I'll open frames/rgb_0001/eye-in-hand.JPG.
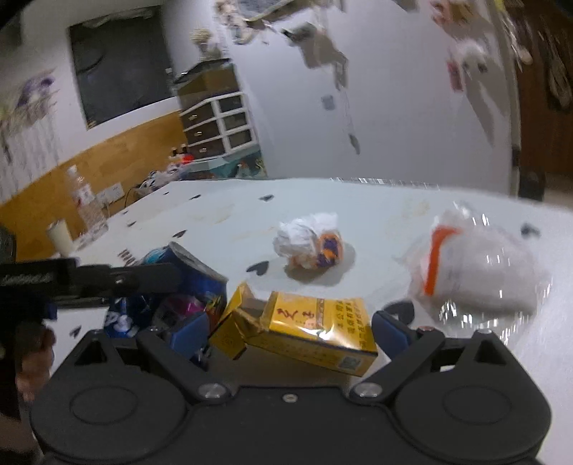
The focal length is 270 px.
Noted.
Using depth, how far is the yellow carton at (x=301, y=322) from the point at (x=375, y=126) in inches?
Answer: 36.3
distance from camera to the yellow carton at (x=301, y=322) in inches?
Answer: 4.7
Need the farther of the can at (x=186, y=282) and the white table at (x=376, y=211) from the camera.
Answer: white table
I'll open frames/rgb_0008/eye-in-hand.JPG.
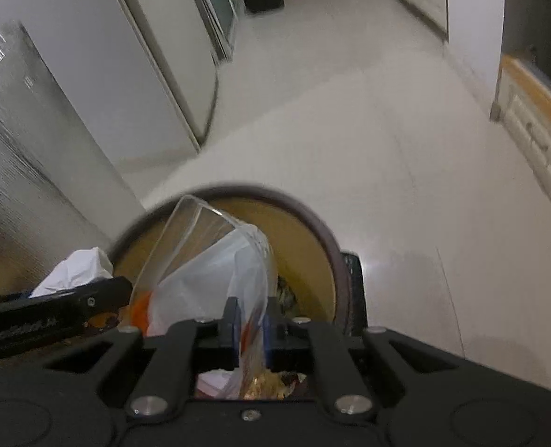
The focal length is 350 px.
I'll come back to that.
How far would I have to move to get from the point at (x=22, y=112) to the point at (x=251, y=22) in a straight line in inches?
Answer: 78.6
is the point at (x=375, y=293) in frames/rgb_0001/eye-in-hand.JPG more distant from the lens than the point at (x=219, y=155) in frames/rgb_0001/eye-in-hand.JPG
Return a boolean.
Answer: false
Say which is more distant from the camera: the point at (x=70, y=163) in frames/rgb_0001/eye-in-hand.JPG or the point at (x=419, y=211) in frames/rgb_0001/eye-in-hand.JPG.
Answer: point at (x=70, y=163) in frames/rgb_0001/eye-in-hand.JPG
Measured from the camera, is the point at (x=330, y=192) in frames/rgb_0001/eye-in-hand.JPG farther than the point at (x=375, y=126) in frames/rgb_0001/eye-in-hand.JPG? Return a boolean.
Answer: false
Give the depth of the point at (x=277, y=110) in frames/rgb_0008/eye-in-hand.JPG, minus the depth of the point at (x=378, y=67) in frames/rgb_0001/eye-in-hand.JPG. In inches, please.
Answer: 22.6
